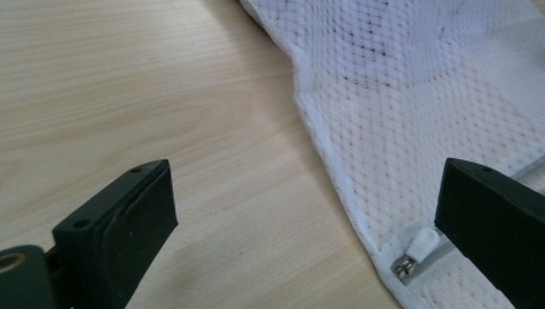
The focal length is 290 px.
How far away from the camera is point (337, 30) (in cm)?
20.1

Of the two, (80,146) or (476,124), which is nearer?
(80,146)

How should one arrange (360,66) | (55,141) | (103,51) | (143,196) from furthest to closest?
(360,66), (103,51), (55,141), (143,196)

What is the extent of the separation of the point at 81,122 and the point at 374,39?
0.638 feet

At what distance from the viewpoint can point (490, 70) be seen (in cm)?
23.4

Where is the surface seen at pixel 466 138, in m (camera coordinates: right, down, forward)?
(0.135, -0.011, 0.201)

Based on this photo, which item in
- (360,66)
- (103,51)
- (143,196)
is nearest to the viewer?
(143,196)

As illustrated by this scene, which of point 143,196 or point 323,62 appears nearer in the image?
point 143,196

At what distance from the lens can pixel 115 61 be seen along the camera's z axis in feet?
0.585

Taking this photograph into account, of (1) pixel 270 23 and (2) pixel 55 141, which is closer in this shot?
(2) pixel 55 141

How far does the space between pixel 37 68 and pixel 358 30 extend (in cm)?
20.2

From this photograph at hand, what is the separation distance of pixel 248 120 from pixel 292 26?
65 millimetres

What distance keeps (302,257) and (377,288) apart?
4.1 cm

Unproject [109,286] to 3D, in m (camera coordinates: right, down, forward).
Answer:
(-0.034, 0.028, 0.062)

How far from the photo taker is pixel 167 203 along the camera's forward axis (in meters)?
0.092

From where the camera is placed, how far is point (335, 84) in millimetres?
192

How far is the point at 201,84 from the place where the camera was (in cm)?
18.4

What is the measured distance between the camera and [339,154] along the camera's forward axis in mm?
173

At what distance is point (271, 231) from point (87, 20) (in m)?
0.177

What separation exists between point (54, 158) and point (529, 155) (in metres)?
0.294

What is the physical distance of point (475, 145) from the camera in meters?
0.200

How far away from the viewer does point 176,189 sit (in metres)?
0.149

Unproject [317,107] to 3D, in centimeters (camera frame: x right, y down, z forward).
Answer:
(2.7, -2.9, 17.7)
